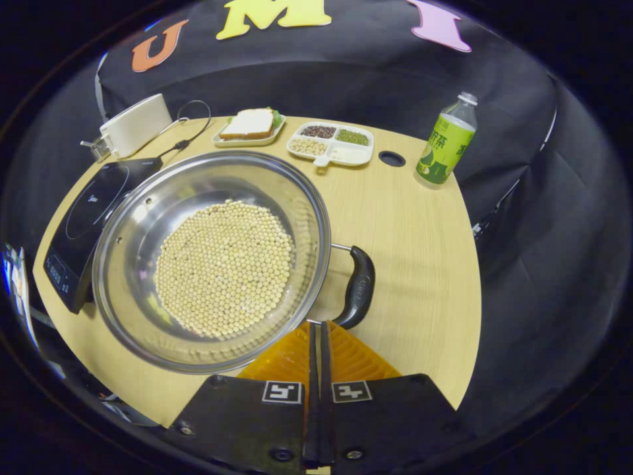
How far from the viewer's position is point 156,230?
9.08 inches

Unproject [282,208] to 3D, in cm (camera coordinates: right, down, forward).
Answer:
(-4.0, -3.9, 24.5)

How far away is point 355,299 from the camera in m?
0.153

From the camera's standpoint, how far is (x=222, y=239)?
0.242m

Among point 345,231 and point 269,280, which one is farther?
point 345,231

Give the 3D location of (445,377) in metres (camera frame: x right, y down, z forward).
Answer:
(0.149, 0.180, 0.158)

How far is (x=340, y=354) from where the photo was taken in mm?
97

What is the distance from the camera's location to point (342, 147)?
1.245 ft

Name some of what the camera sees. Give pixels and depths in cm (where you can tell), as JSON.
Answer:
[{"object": "green bottle", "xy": [445, 142], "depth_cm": 24.6}, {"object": "tabletop", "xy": [412, 218], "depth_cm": 29.2}, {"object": "pot", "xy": [122, 264]}, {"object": "divided dish", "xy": [331, 143], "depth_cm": 37.3}, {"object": "small plate", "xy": [247, 138], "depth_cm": 37.8}]

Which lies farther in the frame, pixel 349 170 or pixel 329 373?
pixel 349 170

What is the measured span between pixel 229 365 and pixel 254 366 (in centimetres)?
4.8

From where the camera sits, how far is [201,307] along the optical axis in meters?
0.196

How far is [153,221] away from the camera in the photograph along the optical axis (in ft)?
0.751

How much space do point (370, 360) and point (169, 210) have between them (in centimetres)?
30.1

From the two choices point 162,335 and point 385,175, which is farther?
point 385,175

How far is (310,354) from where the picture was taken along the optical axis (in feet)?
0.318

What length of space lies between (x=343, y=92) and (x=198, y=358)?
71.0 centimetres

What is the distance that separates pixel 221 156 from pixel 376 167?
263 millimetres
